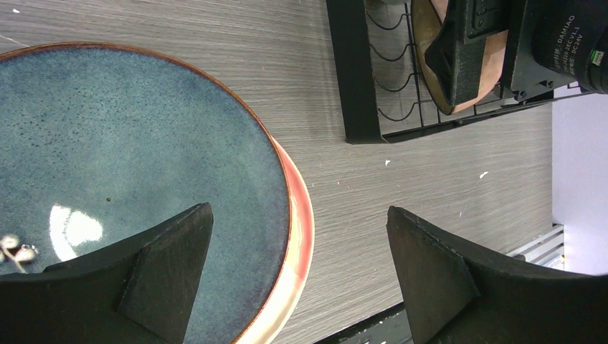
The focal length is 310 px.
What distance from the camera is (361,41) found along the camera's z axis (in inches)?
10.90

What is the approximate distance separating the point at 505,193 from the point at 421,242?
561 millimetres

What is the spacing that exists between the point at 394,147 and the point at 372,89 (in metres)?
0.14

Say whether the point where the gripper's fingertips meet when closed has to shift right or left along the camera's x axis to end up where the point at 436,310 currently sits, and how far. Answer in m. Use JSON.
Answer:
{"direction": "right", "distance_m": 0.044}

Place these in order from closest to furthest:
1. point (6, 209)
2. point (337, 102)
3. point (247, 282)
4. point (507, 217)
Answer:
point (6, 209)
point (247, 282)
point (337, 102)
point (507, 217)

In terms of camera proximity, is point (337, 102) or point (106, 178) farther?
point (337, 102)

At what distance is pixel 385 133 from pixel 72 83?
29.7 cm

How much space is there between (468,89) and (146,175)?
23.3 centimetres

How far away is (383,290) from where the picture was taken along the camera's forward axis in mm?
395

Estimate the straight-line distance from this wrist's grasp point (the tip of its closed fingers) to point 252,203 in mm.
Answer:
83

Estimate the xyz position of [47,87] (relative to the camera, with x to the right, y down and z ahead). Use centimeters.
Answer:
(-13.9, -4.6, 16.6)

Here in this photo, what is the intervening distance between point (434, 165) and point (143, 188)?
0.38 meters

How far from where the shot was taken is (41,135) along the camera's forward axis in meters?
0.17

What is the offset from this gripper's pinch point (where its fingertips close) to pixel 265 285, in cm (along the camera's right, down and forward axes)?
(-2.4, 6.3, 7.3)

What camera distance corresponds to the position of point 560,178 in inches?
27.15

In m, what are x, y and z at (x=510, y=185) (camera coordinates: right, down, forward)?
(0.382, 0.023, 0.569)

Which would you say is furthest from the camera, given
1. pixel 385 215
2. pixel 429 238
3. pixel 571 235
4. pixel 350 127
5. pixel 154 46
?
pixel 571 235

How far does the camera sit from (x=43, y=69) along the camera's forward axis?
0.16 meters

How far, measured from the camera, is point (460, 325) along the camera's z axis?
7.9 centimetres

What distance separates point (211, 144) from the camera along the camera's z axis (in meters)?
0.21

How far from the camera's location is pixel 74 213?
0.18 meters

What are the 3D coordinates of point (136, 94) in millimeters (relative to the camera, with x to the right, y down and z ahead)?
(-102, -48, 188)

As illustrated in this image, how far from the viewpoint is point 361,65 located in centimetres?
28.3

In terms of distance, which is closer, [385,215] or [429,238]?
[429,238]

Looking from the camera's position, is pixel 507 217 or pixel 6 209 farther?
pixel 507 217

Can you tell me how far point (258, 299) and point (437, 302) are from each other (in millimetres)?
154

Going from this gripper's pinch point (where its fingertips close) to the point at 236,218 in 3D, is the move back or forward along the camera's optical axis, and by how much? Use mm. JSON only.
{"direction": "forward", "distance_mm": 74}
